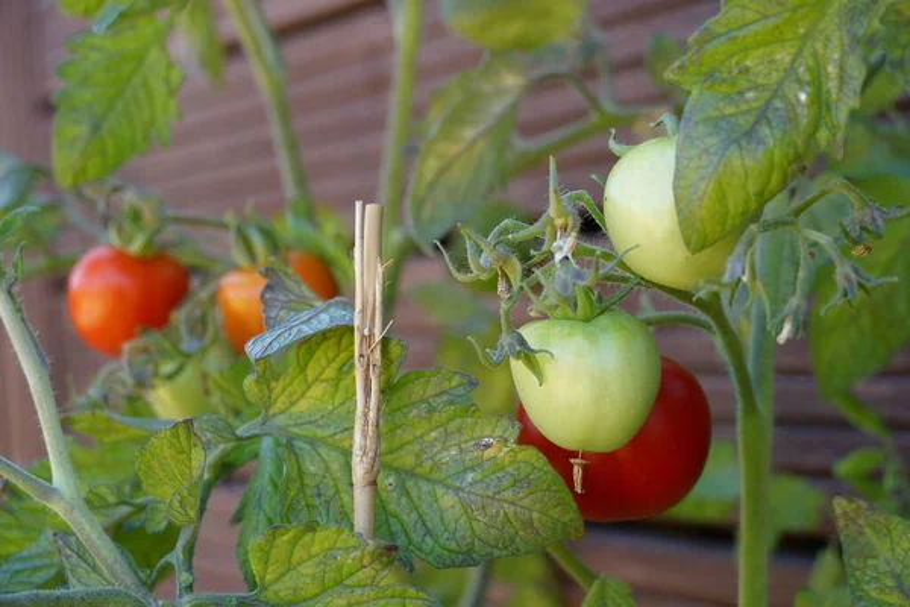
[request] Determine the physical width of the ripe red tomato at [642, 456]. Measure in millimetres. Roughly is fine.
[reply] About 63 millimetres.
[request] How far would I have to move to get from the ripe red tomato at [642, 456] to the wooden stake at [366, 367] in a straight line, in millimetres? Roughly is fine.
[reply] About 121 millimetres.
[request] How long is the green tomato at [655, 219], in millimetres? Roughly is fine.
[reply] About 42 millimetres.
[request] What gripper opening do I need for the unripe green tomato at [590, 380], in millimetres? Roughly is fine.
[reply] About 43 millimetres.
